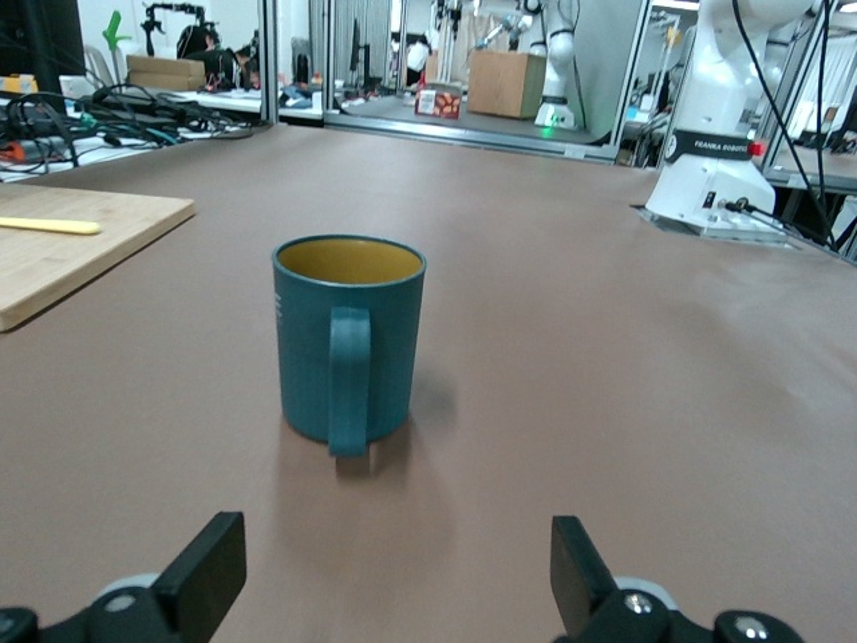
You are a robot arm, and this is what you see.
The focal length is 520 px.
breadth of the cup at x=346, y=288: 72 millimetres
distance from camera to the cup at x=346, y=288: 242 millimetres
